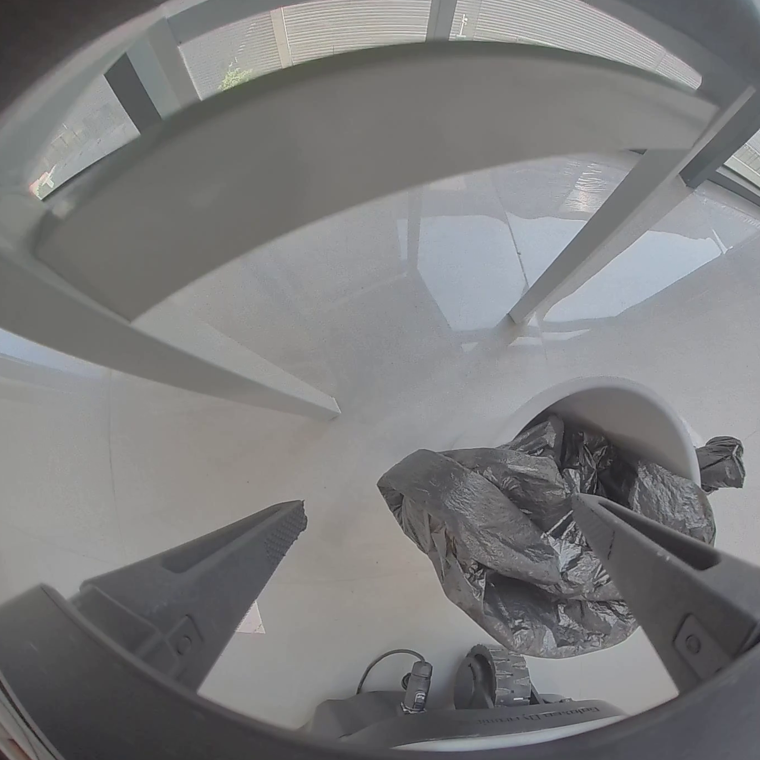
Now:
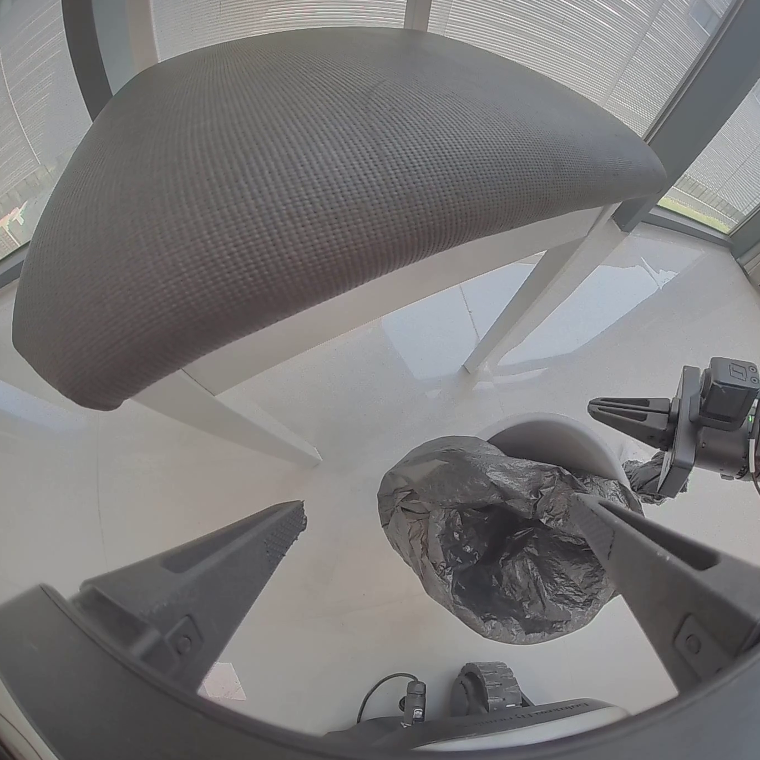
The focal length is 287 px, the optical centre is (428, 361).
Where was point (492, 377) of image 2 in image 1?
[539, 332]
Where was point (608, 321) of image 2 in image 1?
[669, 283]
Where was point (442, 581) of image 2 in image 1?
[469, 583]
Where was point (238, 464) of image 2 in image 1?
[251, 414]
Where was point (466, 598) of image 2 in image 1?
[494, 604]
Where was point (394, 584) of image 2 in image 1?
[411, 554]
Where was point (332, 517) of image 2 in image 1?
[349, 477]
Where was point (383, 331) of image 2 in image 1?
[418, 271]
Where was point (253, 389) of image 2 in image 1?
[270, 332]
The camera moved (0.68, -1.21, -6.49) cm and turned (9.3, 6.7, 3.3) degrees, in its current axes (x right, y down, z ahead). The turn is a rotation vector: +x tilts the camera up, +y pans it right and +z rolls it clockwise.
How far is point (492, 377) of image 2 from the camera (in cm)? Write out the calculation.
Same point in image 1: (539, 332)
Lens distortion: small
With the camera's turn undone = (539, 332) rotated by (-9.3, -6.7, -3.3) degrees = (501, 374)
Disparity in x = 501 - 492 = 9 px, too small to triangulate
Depth: about 55.7 cm
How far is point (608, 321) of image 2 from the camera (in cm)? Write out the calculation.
Same point in image 1: (669, 283)
Lens distortion: too large to triangulate
Depth: about 69.8 cm
